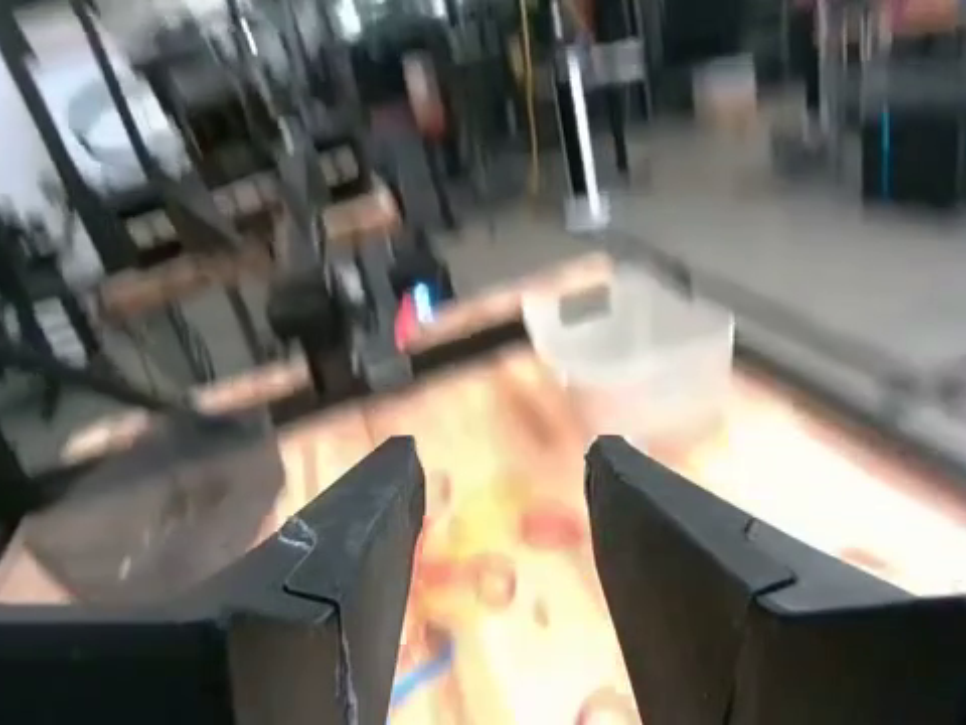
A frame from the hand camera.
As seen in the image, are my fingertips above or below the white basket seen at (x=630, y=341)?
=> Below
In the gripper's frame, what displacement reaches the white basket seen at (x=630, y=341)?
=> Right: 0.126 m, down: 0.107 m and forward: 0.373 m
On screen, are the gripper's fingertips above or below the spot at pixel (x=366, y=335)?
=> Below
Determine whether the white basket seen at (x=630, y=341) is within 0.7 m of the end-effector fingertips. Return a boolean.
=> True
